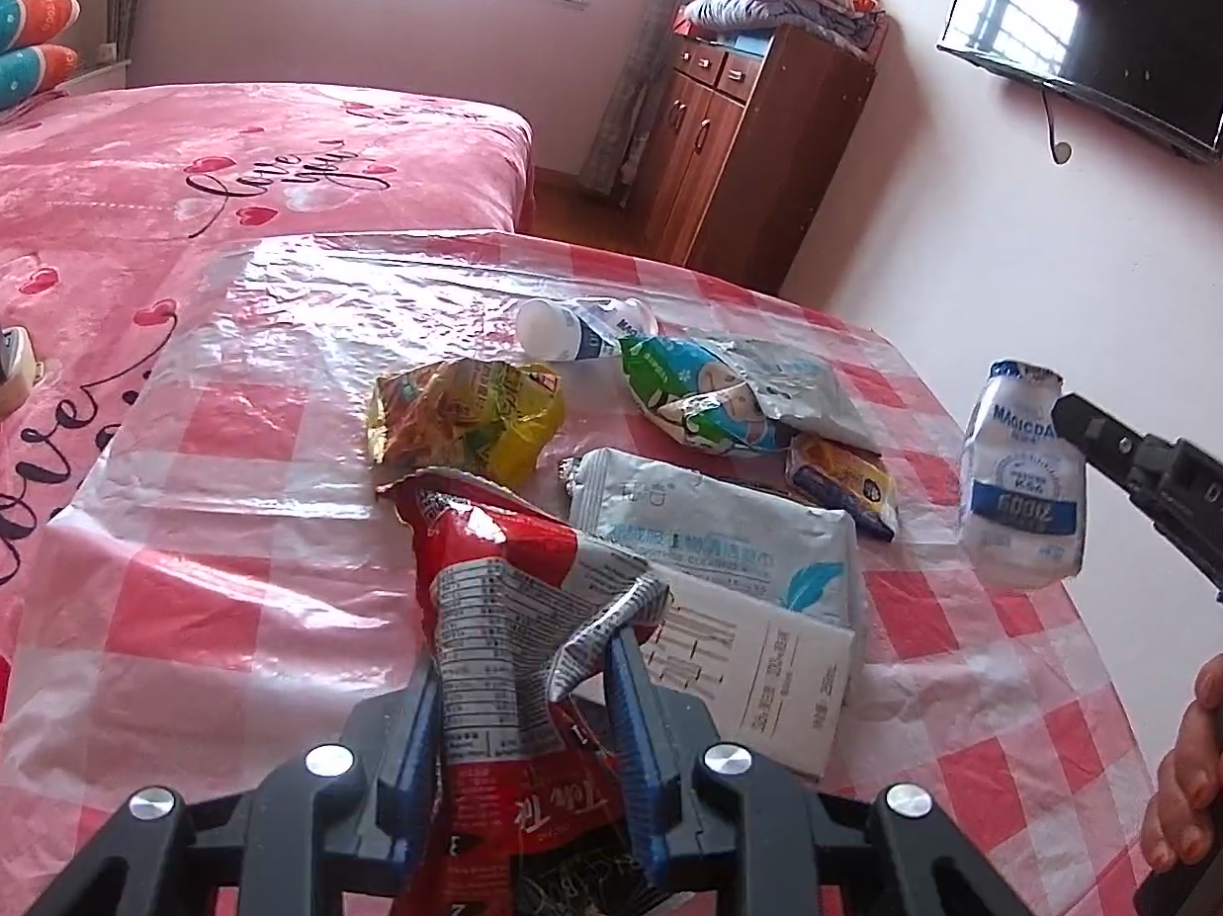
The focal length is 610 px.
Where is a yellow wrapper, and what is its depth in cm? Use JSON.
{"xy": [471, 422], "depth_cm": 26.3}
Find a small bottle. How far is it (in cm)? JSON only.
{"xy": [569, 328], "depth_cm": 33.5}
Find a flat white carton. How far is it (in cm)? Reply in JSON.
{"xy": [747, 669], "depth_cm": 17.9}
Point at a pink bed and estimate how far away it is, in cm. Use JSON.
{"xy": [144, 175], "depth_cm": 68.4}
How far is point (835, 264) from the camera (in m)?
1.337
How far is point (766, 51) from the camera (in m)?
1.126
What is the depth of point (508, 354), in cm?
35.2
